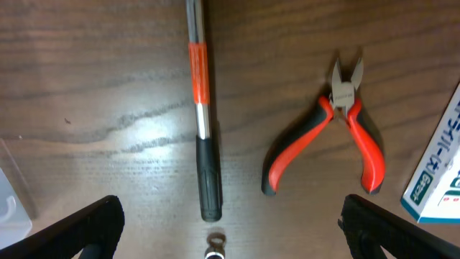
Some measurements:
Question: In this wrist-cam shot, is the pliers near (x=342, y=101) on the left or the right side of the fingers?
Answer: Looks like right.

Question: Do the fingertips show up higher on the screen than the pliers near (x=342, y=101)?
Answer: No.

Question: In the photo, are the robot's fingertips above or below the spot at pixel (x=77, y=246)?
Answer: The robot's fingertips appear above the spot at pixel (x=77, y=246) in the photo.

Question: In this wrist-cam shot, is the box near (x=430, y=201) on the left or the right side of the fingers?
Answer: Looks like right.

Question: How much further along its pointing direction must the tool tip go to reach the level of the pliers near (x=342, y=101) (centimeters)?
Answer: 6.3 cm in the pointing direction.

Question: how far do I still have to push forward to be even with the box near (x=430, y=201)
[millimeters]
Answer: 57 mm in the pointing direction.

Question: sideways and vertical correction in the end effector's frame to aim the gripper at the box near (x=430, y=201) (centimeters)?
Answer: The gripper should go 14.4 cm right and 4.4 cm down.

